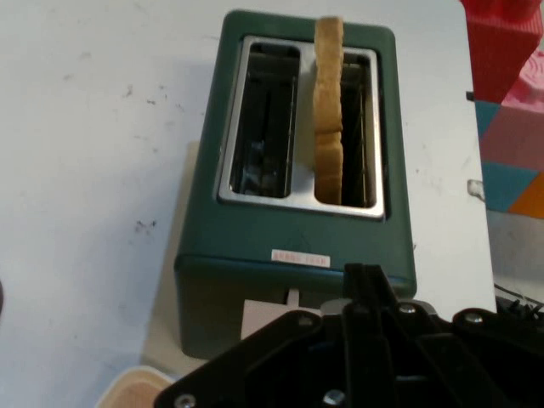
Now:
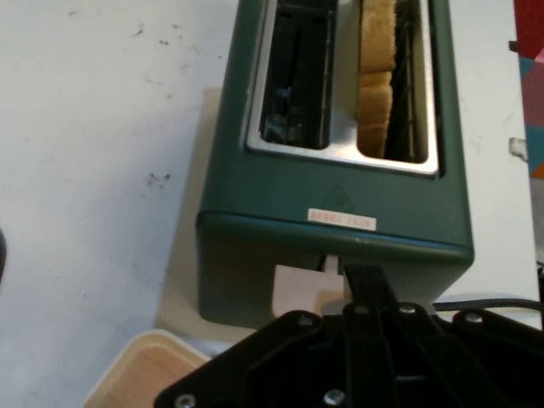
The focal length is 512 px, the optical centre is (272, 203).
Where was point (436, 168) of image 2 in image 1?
[382, 212]
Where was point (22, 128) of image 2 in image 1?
[19, 183]
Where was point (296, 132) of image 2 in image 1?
[269, 180]
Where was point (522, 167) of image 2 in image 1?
[480, 206]
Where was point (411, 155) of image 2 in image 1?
[364, 200]
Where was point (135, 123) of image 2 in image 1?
[124, 175]
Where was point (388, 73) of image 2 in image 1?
[339, 133]
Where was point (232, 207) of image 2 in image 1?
[206, 250]
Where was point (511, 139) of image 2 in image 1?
[469, 181]
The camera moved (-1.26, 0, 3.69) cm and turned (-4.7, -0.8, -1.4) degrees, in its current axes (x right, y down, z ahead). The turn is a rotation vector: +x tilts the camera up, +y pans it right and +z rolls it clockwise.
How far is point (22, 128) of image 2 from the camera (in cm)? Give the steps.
In image 1: (19, 183)
Lens distortion: small
Corrected for the turn = (19, 183) rotated by (4.7, 0.8, 1.4) degrees = (27, 135)
Shift in y = 135 - 128 = 7 px, too small to triangulate
Depth by eye ≈ 42.4 cm
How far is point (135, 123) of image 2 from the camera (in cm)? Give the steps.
In image 1: (124, 175)
Lens distortion: small
Corrected for the turn = (124, 175) rotated by (4.7, 0.8, 1.4) degrees = (132, 129)
Shift in y = 129 - 123 = 6 px, too small to triangulate
Depth by eye ≈ 43.7 cm
